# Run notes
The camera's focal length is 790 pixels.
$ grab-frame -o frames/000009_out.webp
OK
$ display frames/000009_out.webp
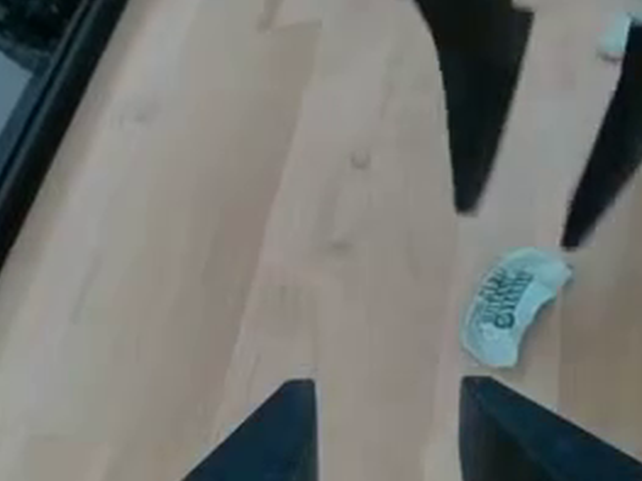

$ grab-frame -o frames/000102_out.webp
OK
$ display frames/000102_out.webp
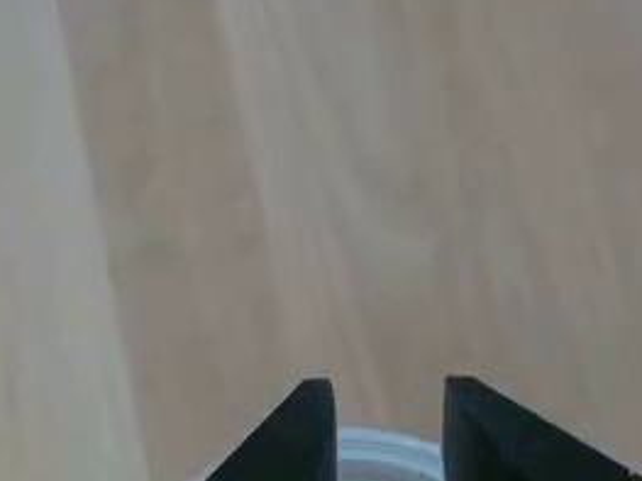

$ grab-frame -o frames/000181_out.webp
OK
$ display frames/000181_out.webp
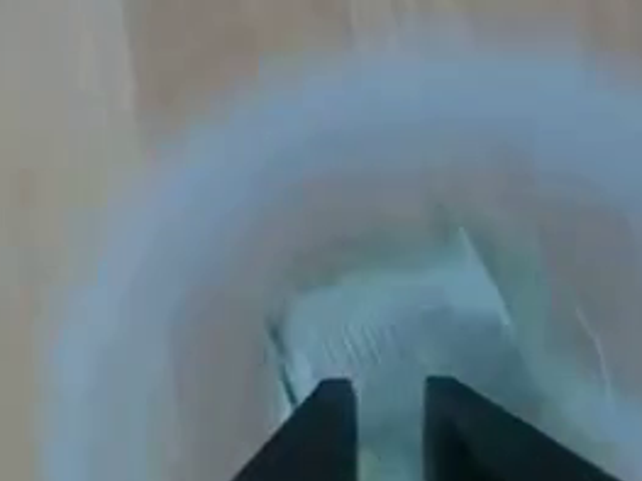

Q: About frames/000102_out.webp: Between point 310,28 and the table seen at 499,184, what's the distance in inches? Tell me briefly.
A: It comes to 2.8in.
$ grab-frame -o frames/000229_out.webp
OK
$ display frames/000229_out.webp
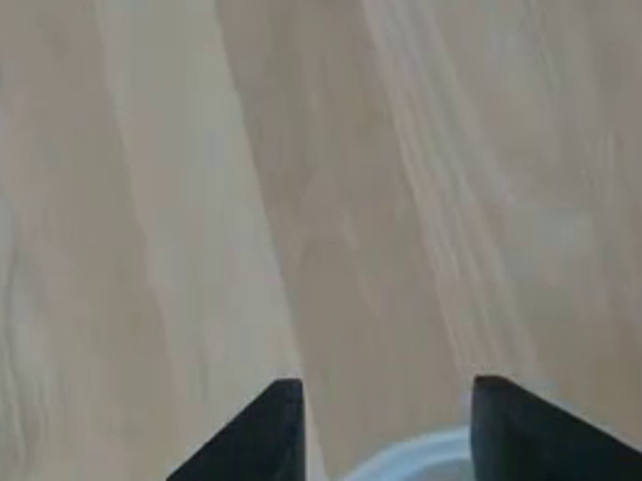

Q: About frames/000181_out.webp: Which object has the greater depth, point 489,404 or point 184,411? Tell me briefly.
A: Point 184,411 is deeper.
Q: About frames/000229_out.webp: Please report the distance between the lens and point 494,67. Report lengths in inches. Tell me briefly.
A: Somewhere near 8.9in.
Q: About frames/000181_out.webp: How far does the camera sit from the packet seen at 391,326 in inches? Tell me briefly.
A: Around 5.9in.
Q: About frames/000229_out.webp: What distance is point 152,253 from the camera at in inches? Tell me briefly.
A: It's 10.5in away.
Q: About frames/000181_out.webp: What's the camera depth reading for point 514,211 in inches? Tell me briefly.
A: Roughly 6.0in from the viewpoint.
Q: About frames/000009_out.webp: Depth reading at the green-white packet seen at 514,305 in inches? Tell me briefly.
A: Around 12.5in.
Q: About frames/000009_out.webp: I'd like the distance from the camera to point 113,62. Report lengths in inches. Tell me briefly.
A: That's 20.3in.
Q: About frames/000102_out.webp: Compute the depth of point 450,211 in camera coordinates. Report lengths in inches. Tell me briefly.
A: The depth is 8.7in.
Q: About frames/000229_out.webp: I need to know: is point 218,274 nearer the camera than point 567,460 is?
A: no
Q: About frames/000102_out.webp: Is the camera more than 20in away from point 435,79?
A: no
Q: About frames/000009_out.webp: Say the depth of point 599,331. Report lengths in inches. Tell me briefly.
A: Point 599,331 sits about 11.8in away.
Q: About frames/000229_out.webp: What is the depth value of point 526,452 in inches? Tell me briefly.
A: Close to 3.3in.
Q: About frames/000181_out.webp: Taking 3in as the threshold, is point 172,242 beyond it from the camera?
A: yes
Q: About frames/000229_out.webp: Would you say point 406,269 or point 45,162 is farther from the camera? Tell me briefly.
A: Point 45,162 is the more distant one.
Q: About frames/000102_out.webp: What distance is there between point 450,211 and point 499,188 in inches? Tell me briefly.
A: Looks like 0.6in.
